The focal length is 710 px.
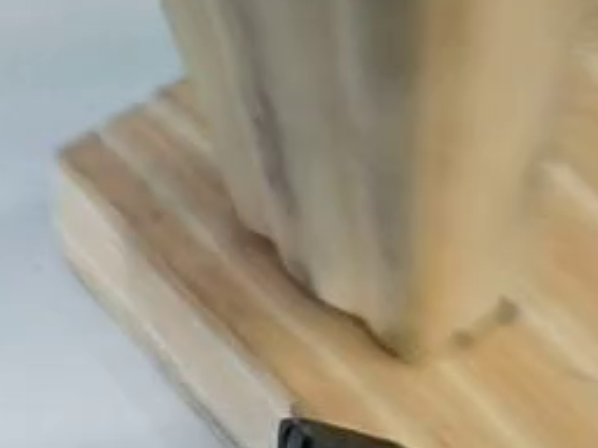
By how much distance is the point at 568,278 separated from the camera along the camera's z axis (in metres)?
0.144

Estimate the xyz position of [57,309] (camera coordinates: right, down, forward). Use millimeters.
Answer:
(-57, 19, 162)

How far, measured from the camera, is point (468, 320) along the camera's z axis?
132mm

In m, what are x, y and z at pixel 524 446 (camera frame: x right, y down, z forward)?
(0.036, 0.036, 0.121)

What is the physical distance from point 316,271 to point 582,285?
0.161 ft

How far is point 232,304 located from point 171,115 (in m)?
0.055

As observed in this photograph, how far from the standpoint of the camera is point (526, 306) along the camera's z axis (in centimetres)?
13.9

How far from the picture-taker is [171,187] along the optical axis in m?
0.152

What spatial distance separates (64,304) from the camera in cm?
16.3

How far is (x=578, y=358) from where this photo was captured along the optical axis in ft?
0.438

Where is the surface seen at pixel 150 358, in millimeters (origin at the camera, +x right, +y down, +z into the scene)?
(-32, 29, 154)

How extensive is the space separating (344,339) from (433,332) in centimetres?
1.5

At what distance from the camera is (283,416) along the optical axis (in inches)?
4.84

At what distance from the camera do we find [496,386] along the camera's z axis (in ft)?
0.420

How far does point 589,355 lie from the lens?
0.440 ft
